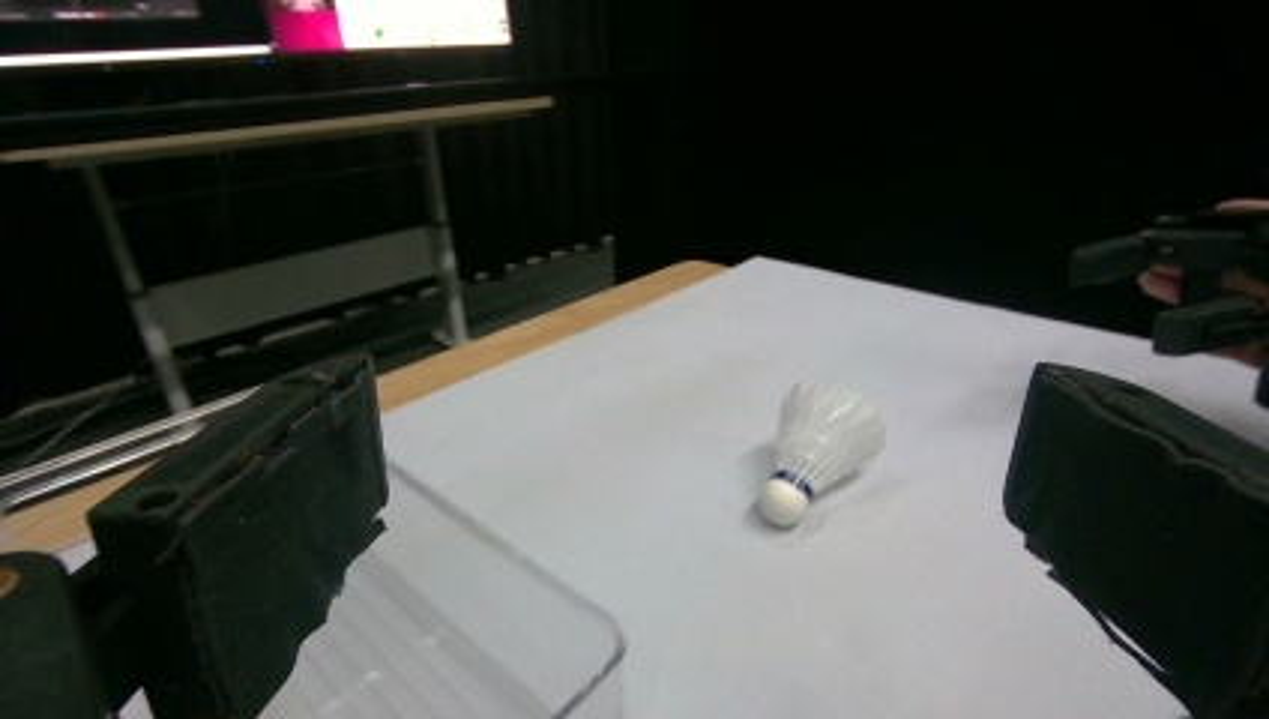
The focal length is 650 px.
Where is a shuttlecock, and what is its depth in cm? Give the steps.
Position in the image: (815, 450)
Endpoints: (777, 449), (861, 471)
Apparent size = √((861 − 777)² + (471 − 449)²) = 87 px
Actual size ≈ 5.0 cm
Distance from the camera = focal length × actual size ÷ apparent size = 650 × 5.0 ÷ 87 = 37.4 cm
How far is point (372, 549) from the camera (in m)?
0.336
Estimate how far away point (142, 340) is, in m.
1.573
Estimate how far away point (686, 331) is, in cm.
58.0
